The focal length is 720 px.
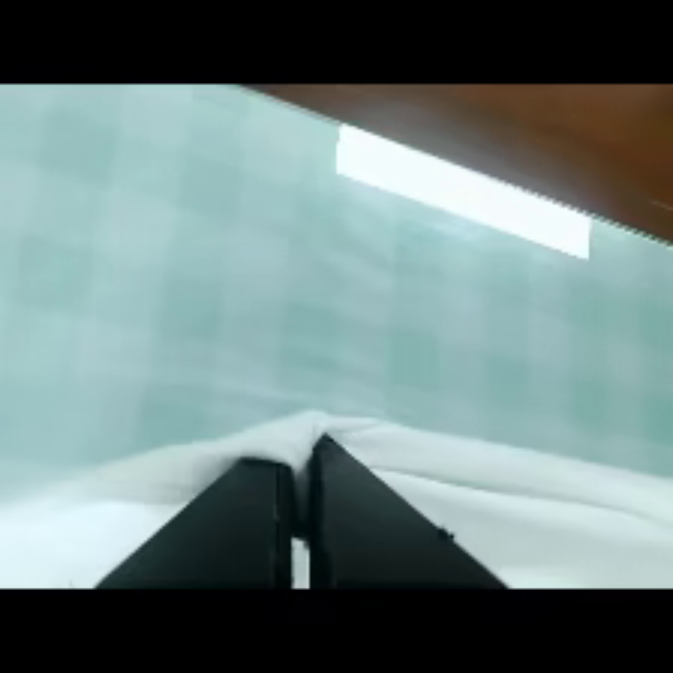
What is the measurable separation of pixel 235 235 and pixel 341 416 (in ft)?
0.423

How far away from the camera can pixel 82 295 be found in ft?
1.312

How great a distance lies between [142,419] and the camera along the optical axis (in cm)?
39.6

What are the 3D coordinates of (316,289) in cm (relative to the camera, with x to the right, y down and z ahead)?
(0.2, -3.7, 46.1)

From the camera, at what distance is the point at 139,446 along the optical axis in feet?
1.287

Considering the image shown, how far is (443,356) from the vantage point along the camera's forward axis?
0.489 m

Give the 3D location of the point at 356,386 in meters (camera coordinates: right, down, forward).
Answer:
(0.027, 0.024, 0.457)

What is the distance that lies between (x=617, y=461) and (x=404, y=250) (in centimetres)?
22.2

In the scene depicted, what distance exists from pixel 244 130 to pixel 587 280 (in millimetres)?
284

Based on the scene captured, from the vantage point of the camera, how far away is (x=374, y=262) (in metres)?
0.482

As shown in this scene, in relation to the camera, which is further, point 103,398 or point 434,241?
point 434,241

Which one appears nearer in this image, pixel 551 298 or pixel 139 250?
pixel 139 250

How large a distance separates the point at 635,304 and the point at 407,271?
0.207m

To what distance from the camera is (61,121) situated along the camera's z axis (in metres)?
0.418

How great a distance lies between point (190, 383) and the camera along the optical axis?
41.3 cm

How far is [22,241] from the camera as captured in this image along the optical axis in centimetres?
39.4

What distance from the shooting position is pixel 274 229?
1.500ft

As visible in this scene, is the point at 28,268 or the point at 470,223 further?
the point at 470,223

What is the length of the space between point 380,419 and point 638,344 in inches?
9.46

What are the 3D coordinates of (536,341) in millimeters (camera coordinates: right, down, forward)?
(161, -5, 523)

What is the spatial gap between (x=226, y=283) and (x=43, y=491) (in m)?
0.156
